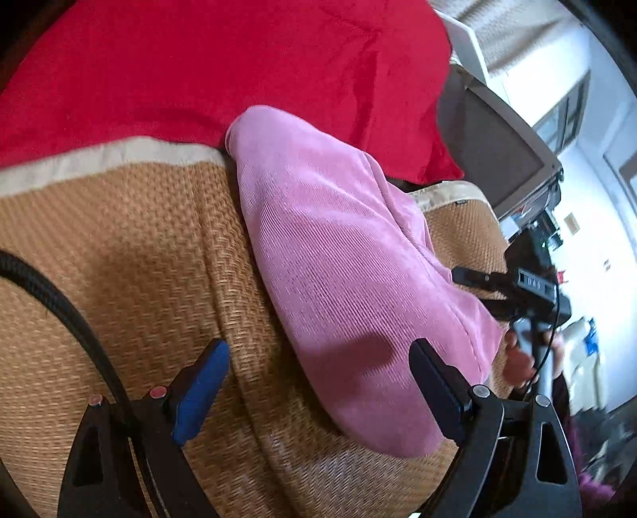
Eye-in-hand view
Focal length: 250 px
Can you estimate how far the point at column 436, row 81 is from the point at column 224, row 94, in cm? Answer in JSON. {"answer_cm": 51.8}
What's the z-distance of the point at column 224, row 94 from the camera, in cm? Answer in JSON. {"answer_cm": 22.6}
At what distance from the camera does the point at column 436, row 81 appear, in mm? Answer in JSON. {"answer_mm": 413}
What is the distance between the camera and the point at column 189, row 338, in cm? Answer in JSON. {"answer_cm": 14.2}
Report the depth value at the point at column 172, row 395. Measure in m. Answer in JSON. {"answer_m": 0.067}
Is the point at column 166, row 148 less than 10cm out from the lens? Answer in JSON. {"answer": false}
